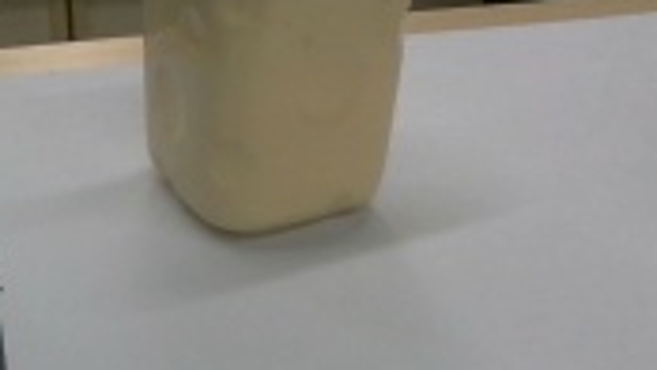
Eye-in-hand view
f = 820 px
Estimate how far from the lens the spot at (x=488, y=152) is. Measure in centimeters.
40.4 centimeters.
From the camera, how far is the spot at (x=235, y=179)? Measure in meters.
0.295 meters.
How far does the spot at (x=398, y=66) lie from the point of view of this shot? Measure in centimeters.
31.0 centimeters.
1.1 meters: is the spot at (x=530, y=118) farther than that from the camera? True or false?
False.
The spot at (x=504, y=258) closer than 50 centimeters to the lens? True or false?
True.
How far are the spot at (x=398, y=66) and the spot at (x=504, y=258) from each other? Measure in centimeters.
8.5 centimeters.
